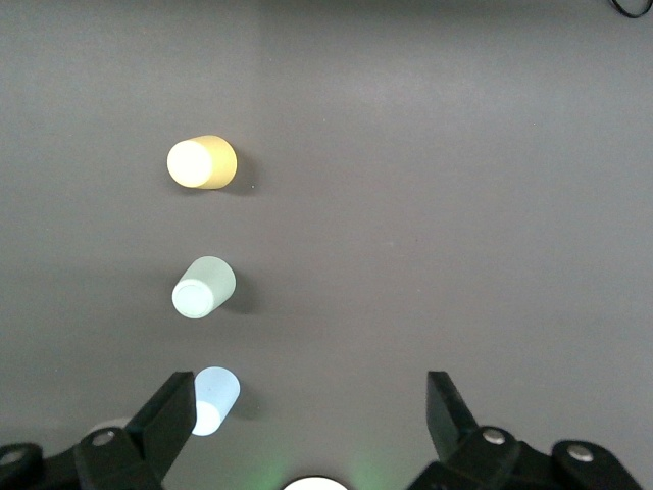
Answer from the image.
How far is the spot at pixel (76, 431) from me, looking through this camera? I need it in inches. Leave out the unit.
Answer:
26.1
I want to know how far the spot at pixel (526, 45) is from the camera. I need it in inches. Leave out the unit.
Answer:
20.6
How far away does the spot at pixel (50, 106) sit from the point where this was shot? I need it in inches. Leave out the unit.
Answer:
21.4
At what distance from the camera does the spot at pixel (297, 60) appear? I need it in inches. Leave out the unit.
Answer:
20.8
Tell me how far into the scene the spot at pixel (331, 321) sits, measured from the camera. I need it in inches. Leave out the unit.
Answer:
24.3
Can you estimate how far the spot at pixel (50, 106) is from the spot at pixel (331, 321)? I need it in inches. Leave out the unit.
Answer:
19.8
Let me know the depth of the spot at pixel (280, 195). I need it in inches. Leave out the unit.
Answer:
22.5
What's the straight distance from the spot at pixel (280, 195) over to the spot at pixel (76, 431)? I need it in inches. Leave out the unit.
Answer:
21.1
